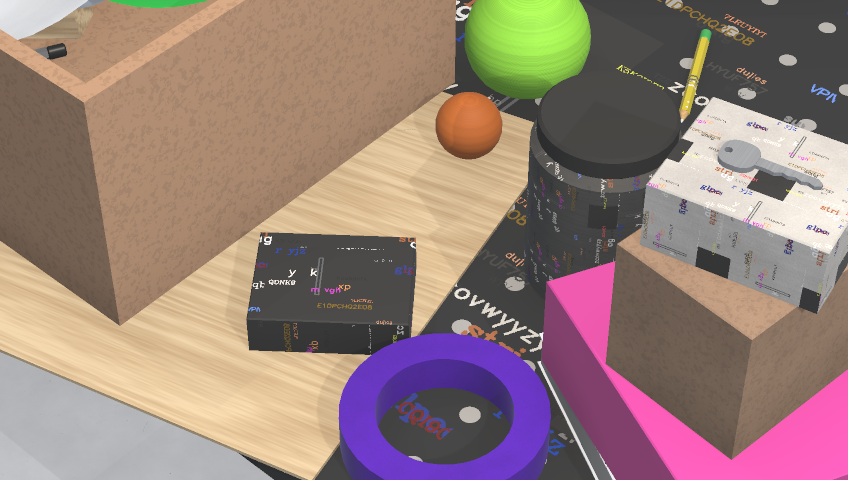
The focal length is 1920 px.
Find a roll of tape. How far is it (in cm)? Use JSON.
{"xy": [444, 370], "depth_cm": 108.1}
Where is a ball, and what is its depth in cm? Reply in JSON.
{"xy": [468, 125], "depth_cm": 120.1}
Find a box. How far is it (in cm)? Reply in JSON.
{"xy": [753, 207], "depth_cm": 88.4}
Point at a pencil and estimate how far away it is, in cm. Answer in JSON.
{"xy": [694, 74], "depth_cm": 128.6}
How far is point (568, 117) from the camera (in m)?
1.072
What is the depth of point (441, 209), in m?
1.198
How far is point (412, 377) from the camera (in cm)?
107.8
